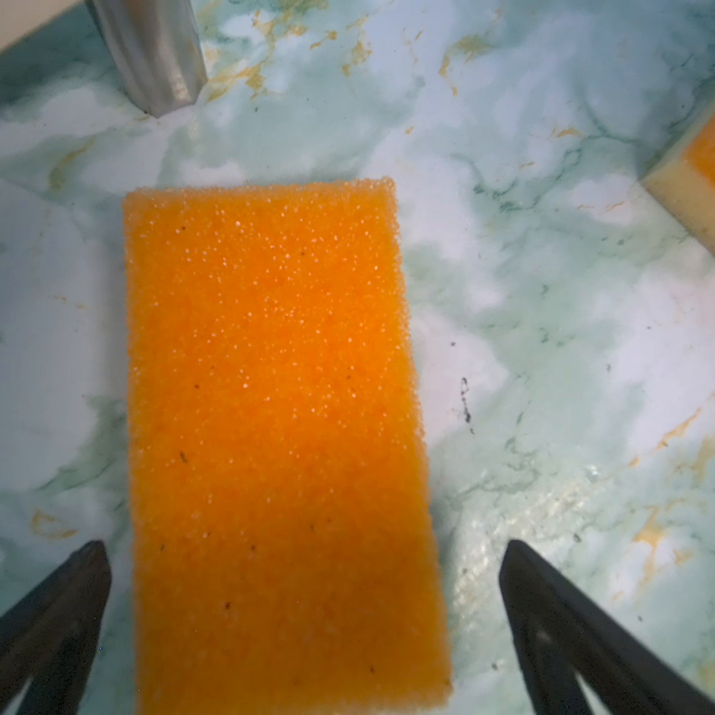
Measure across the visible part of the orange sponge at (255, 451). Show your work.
Physical span ≈ 6.9 cm
Endpoints: (130, 457), (424, 443)
Apparent span = √((424 - 130)² + (457 - 443)²) = 294 px
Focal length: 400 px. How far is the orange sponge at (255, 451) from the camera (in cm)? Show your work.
Depth = focal length · physical span / apparent span = 400 · 6.9 / 294 = 9.4 cm
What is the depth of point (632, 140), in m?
0.134
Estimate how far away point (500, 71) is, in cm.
13.5
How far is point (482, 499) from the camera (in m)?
0.114
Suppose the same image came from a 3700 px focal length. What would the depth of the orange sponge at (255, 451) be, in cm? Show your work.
Depth = focal length · physical span / apparent span = 3700 · 6.9 / 294 = 86.8 cm
